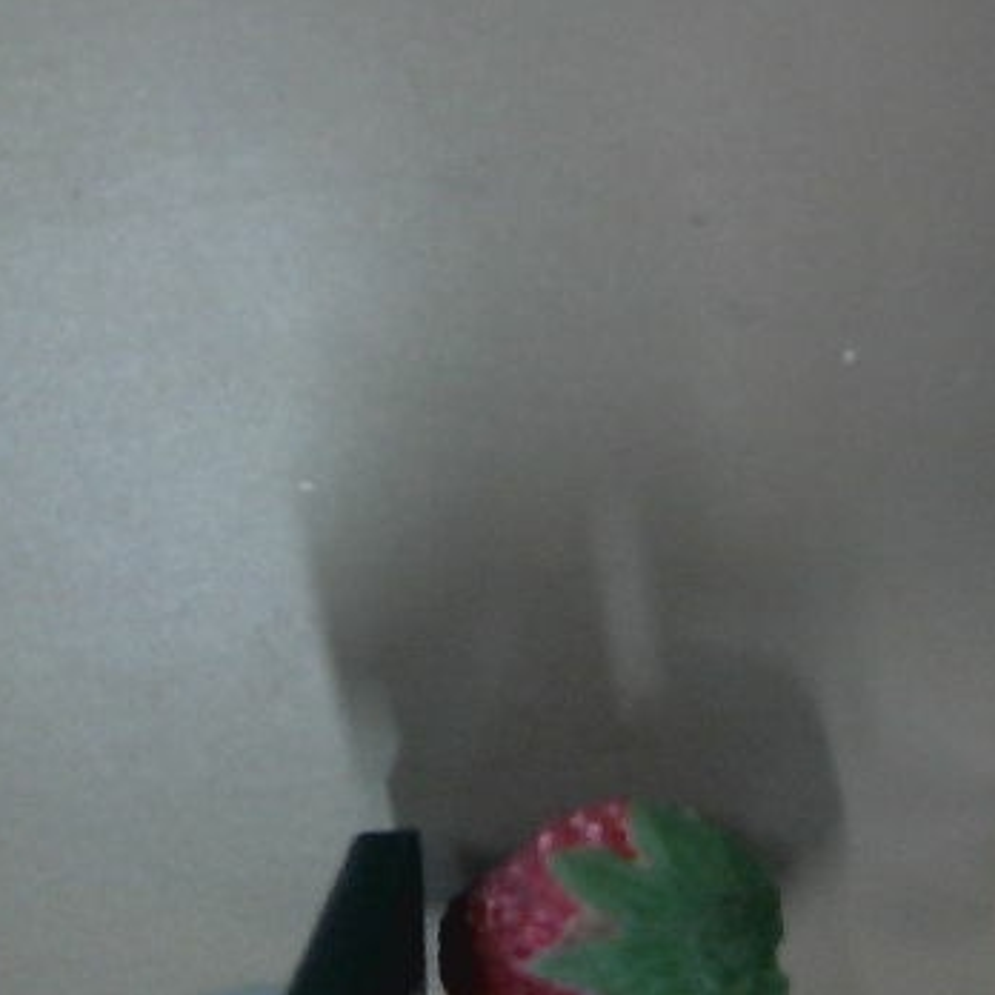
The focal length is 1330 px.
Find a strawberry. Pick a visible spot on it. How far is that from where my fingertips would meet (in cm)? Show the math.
Where the fingertips would meet: pixel (714, 888), depth ≈ 16.0 cm
Strawberry: pixel (604, 964), depth ≈ 12.8 cm
Ahead = object depth - fingertip depth = 12.8 - 16.0 = -3.2 cm
Right of the fingertips ≈ -1.3 cm
Down from the fingertips ≈ -0.4 cm
Distance = √(ahead² + right² + down²) = √((-3.2)² + (-1.3)² + (-0.4)²) = 3.5 cm
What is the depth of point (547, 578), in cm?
14.0
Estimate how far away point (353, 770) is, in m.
0.148
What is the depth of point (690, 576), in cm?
14.0
